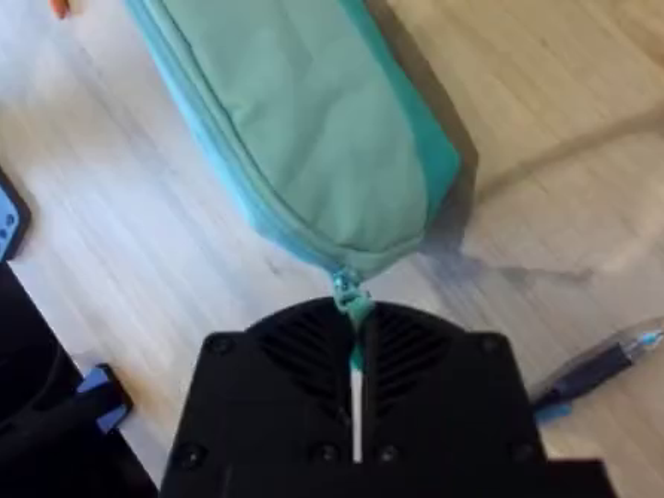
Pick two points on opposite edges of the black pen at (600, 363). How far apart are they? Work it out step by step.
True size ≈ 1.6 cm
Edges: (590, 348), (610, 379)
Size in the image = √((610 − 590)² + (379 − 348)²) = 37 px
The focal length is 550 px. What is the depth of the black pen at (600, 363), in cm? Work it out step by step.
Depth = focal length × true size / size in the image = 550 × 1.6 / 37 = 23.8 cm
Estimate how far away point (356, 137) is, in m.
0.22
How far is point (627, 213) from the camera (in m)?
0.23
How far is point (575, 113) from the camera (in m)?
0.23
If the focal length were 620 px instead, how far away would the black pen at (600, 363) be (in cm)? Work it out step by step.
Depth = focal length × true size / size in the image = 620 × 1.6 / 37 = 26.8 cm
